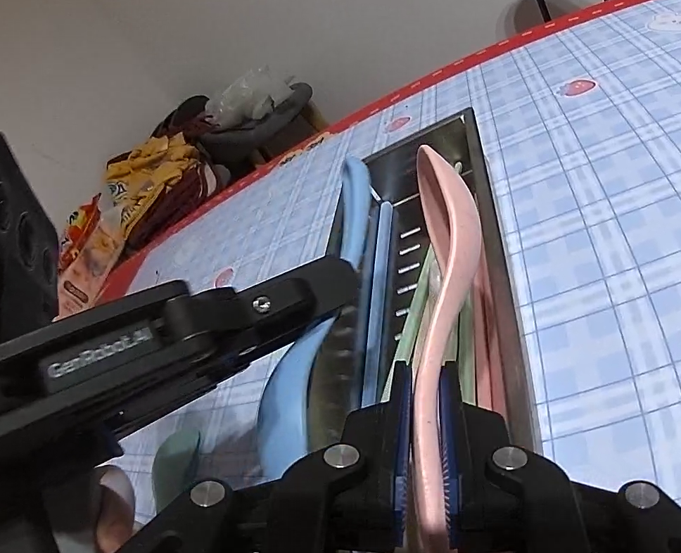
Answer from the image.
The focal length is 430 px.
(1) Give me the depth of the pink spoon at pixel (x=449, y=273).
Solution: Roughly 11.8 centimetres.
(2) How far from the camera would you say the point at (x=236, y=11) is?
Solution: Roughly 106.5 centimetres.
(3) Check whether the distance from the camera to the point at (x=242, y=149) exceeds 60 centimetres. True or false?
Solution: True.
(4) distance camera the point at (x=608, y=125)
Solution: Roughly 21.8 centimetres.
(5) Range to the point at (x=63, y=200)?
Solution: Roughly 90.3 centimetres.
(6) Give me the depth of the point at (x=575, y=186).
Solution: Roughly 20.6 centimetres.
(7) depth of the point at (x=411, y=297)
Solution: Roughly 23.3 centimetres.
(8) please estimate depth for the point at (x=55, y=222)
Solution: Roughly 87.2 centimetres.
